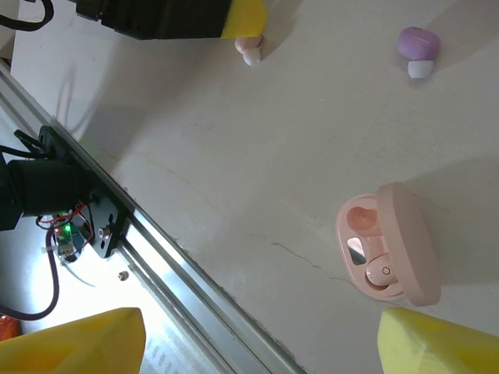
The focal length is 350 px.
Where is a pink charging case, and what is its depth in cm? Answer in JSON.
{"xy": [387, 245], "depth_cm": 15.2}
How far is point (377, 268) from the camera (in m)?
0.186
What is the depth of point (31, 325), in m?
0.536
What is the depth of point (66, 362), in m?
0.064
